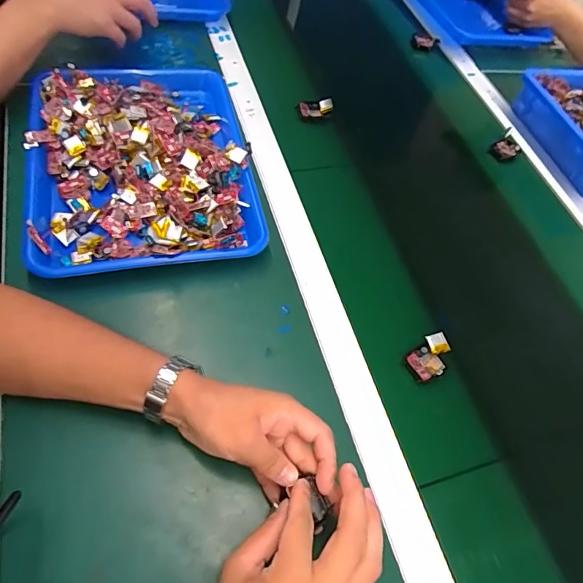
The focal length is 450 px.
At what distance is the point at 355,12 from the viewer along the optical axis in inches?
48.74

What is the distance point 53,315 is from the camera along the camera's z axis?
37.5cm

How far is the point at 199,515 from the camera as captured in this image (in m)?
0.366

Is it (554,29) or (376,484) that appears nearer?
(376,484)

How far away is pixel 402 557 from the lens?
0.373 m

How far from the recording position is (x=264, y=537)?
0.316m

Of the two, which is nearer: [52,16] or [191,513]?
[191,513]

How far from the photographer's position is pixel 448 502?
0.410 metres

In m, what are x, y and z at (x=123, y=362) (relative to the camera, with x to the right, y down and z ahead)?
(-0.137, 0.057, 0.361)

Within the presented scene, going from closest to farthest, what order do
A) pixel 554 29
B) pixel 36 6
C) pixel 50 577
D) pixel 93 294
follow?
pixel 50 577 → pixel 93 294 → pixel 36 6 → pixel 554 29

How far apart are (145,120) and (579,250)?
613 mm

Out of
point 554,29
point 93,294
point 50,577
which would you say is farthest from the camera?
point 554,29

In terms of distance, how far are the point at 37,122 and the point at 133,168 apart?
0.133 meters

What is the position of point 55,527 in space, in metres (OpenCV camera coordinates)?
(-0.185, 0.185, 0.347)

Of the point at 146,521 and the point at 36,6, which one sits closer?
the point at 146,521

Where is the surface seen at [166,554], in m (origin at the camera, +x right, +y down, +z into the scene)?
(-0.098, 0.206, 0.350)

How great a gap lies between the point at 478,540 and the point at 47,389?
15.50 inches

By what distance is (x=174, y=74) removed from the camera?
61.8 cm

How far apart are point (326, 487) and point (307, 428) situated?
0.144 ft

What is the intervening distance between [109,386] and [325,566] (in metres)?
0.208

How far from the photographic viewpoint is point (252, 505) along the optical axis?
1.221ft

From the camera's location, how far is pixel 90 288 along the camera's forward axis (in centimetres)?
44.5

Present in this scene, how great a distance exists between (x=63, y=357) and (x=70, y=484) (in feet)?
0.345
